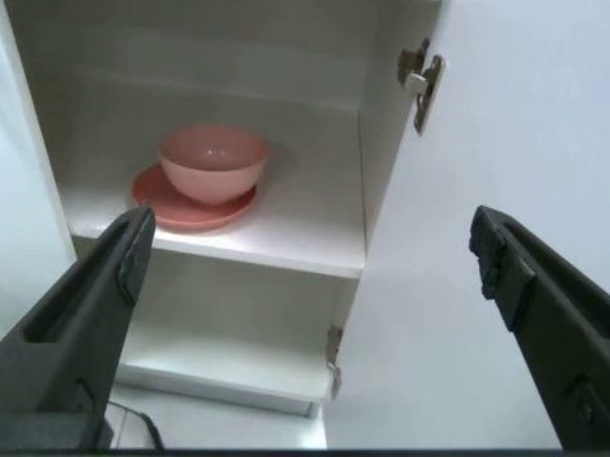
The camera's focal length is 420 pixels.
Input: I'm about to grab the pink bowl at (210, 154). How wide is it? Measure in mm.
Output: About 136 millimeters
Input: How far off is the pink plate at (182, 215) from whoever took this picture? Measure in mm.
Output: About 523 millimeters
